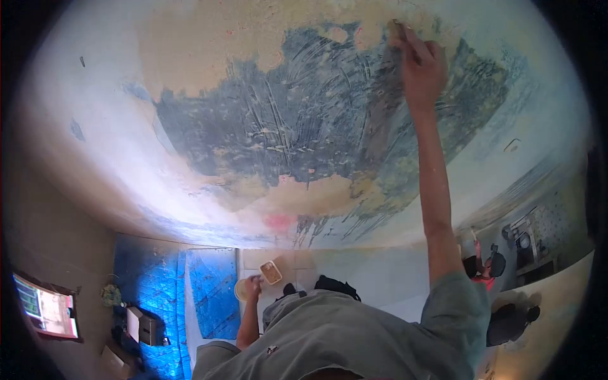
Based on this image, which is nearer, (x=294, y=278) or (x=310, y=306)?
(x=310, y=306)

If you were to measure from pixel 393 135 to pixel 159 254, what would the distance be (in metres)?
1.88

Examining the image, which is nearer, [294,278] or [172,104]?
[172,104]

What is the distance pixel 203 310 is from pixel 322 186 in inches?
54.40

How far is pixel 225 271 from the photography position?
1357mm

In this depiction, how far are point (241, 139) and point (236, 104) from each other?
10.3 centimetres

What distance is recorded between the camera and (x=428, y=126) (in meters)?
0.26

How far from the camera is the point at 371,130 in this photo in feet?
1.37

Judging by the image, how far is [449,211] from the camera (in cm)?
30.1

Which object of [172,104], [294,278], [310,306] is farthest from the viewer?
[294,278]

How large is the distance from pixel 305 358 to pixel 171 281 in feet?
5.34

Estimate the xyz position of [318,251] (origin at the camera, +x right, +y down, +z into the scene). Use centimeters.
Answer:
(13.1, 45.4, 149.4)

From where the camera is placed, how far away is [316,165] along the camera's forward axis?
544mm

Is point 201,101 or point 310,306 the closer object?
point 201,101

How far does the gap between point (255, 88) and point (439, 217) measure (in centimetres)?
41.8

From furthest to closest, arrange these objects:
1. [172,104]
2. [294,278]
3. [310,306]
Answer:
[294,278], [310,306], [172,104]

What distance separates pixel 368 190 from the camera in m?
0.67

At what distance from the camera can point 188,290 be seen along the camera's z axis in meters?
1.25

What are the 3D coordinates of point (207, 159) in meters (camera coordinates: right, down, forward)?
(-0.265, -0.099, 0.497)

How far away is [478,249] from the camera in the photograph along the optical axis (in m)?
1.15

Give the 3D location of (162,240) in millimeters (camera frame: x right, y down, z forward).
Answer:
(-1264, 418, 1406)

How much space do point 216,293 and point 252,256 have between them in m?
0.43

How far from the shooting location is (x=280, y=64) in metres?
0.28
